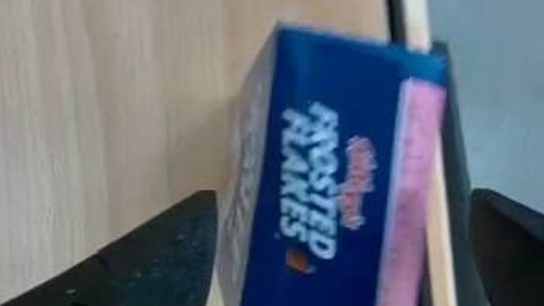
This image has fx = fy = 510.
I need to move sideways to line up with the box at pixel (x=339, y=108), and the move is 0.4 centimetres left.
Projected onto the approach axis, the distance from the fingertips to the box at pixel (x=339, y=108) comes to 1.4 centimetres.
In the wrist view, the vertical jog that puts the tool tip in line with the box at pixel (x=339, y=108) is 2.0 centimetres up.
